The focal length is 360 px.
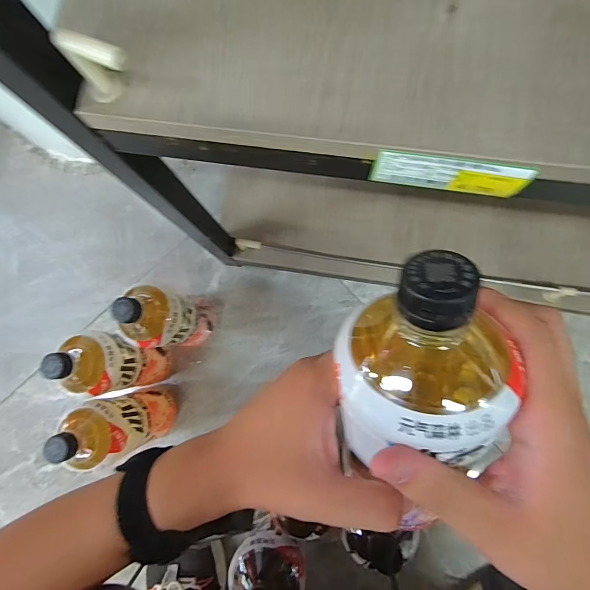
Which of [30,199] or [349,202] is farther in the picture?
[30,199]

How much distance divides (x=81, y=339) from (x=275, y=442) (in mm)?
355

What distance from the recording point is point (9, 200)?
2.223 ft

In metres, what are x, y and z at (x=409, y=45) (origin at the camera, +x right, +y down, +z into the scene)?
(0.064, -0.140, 0.202)

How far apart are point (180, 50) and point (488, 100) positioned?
0.580 ft

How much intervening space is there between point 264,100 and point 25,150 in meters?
0.698

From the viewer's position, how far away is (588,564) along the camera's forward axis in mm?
166

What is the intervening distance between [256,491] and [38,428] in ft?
1.928

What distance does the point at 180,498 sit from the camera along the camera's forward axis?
216 mm

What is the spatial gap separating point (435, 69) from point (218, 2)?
133 mm

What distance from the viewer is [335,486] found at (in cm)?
20.0

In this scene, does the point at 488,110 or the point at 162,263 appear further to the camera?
the point at 162,263

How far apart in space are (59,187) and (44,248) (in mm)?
119

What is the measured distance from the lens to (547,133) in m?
0.188

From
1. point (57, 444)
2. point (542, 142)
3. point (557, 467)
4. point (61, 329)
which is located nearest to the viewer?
point (557, 467)

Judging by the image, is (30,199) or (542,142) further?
(30,199)

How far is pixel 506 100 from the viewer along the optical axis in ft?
0.636

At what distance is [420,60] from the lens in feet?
0.656

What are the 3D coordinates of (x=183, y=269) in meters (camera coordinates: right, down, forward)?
(-0.194, -0.044, 0.628)

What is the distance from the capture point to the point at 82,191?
664 millimetres

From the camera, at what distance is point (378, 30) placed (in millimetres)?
205

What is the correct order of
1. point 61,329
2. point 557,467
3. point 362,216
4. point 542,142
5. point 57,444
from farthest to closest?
1. point 61,329
2. point 362,216
3. point 57,444
4. point 542,142
5. point 557,467

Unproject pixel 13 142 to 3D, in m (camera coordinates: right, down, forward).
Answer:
(-0.528, -0.286, 0.674)
